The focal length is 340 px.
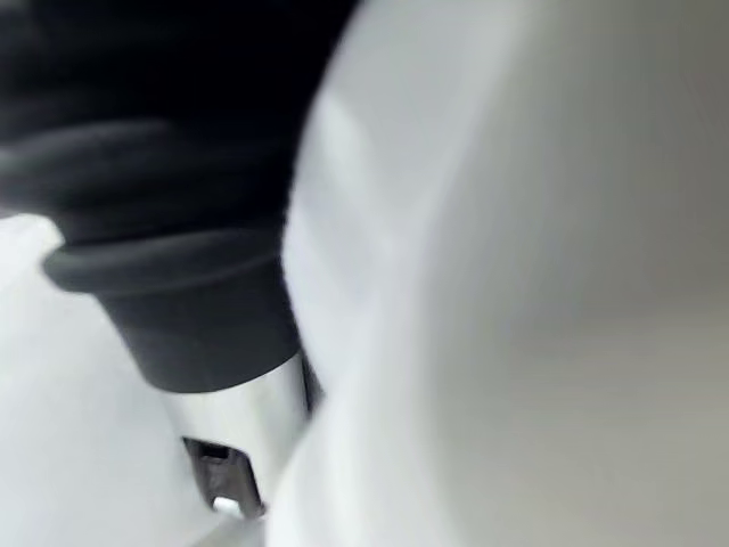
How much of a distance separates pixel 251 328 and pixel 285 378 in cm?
1.7

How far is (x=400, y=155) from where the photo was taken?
64mm

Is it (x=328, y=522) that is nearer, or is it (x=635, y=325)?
(x=635, y=325)

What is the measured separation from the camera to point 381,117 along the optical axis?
0.064m

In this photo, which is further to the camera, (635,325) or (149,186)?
(149,186)

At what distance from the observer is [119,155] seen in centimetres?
6.6

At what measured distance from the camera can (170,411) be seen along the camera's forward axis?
3.92 inches

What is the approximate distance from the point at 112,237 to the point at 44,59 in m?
0.033

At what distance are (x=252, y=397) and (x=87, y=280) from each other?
0.046 meters

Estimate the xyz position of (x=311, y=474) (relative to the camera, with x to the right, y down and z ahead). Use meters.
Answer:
(-0.009, 0.040, 0.073)

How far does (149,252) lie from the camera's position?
0.072 meters

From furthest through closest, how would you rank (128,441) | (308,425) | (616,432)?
(128,441), (308,425), (616,432)

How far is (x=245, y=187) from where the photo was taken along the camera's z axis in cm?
6.8

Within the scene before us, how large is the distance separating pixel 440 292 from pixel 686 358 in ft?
0.111

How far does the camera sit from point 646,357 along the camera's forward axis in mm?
40

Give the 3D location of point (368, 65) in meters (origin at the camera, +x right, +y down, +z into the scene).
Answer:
(0.002, -0.040, 0.063)

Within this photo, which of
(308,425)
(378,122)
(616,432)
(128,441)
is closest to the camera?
(616,432)

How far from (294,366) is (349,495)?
37 mm

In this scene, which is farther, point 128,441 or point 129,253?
point 128,441

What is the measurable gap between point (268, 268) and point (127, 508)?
0.522 ft

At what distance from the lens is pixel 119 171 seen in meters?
0.067

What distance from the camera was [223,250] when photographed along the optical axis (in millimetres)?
75

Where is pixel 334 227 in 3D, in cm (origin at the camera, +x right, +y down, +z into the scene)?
(-0.4, -1.2, 7.2)
